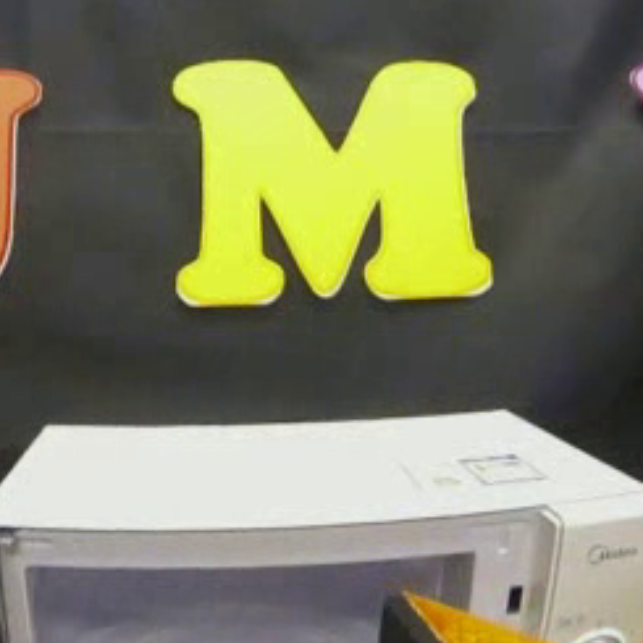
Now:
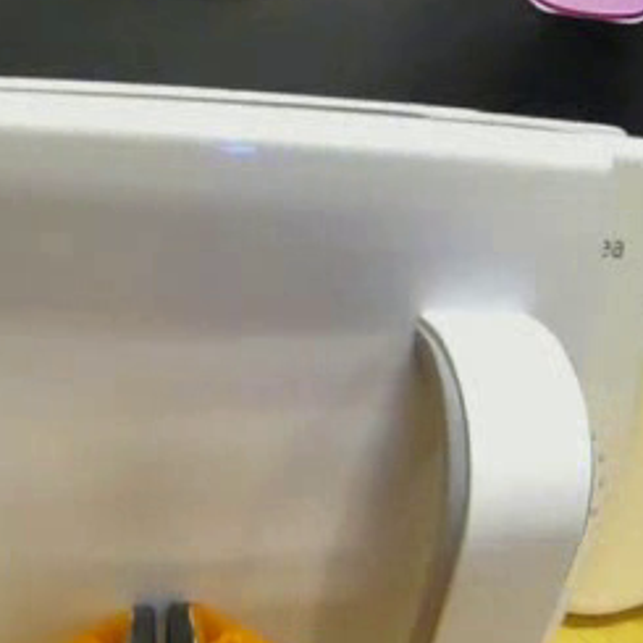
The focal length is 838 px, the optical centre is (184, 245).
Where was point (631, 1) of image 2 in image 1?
out of view
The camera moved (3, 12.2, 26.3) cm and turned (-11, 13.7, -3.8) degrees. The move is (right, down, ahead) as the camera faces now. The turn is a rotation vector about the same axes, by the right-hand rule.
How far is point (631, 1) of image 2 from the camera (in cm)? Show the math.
Same point in image 1: out of view, so can't triangulate
Depth ≈ 65.7 cm
